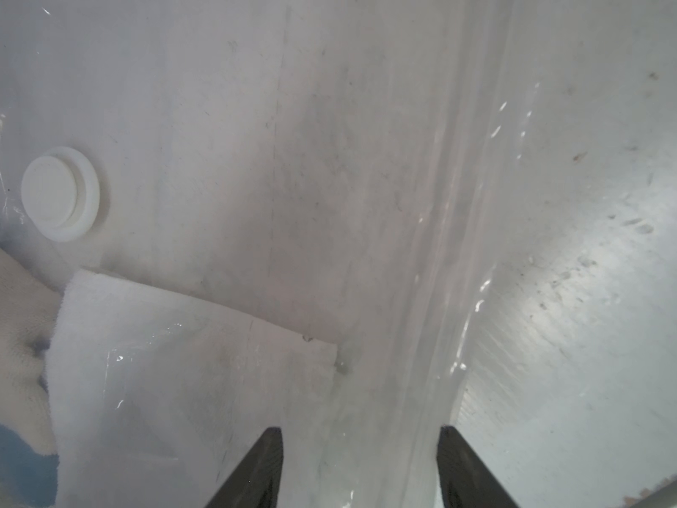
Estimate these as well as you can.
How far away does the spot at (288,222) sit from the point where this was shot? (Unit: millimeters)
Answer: 133 millimeters.
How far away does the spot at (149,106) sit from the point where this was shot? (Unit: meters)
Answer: 0.152 meters.
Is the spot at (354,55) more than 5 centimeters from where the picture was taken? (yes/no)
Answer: Yes.
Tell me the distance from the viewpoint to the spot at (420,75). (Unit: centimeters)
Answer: 10.6 centimeters.
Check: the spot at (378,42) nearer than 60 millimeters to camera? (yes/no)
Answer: No.
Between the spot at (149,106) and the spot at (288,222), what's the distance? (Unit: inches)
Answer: 3.8 inches.
